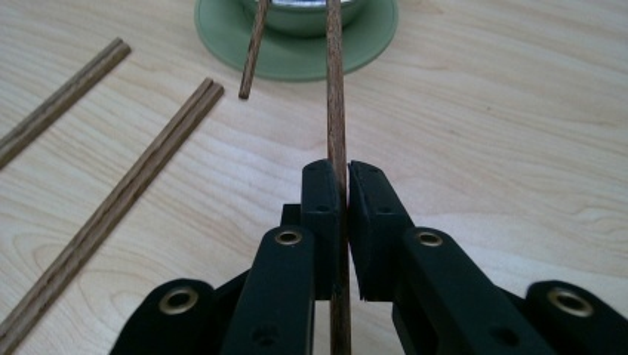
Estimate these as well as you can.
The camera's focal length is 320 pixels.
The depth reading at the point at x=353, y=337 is 6 in.
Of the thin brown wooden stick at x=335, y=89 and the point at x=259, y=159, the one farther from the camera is the point at x=259, y=159.
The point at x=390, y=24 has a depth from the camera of 10 in.
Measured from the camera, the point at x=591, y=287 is 6 in away.
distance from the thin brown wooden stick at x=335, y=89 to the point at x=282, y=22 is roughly 5 in
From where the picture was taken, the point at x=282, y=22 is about 9 in away.
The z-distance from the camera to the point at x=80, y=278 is 6 in.
